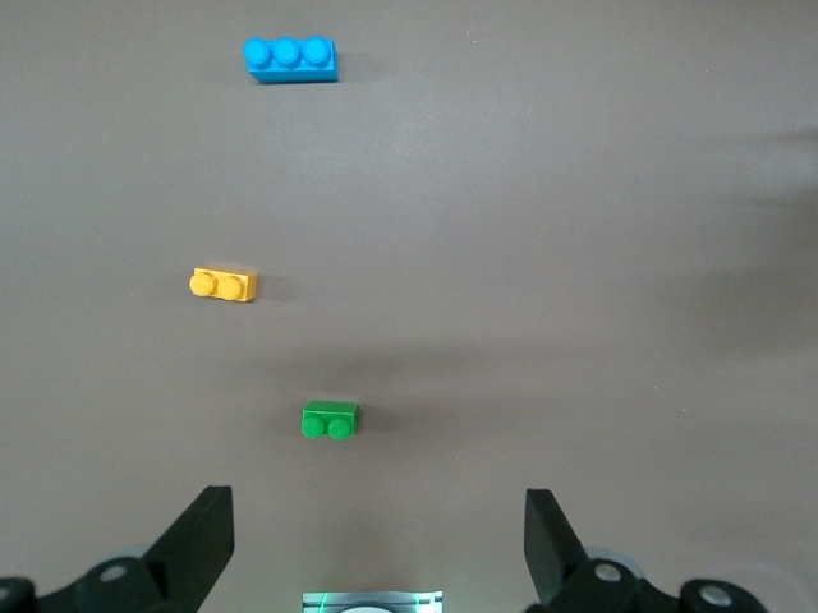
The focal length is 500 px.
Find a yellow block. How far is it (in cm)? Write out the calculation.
Location: (234, 286)
Edge pixels: (189, 281), (255, 288)
Size in pixels = sqrt((255 - 189)**2 + (288 - 281)**2) = 66 px
True size ~ 7.3 cm
Distance = focal length * true size / size in pixels = 500 * 7.3 / 66 = 55.3 cm
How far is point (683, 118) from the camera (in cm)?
58.9
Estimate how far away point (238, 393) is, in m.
0.64
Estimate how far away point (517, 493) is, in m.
0.67
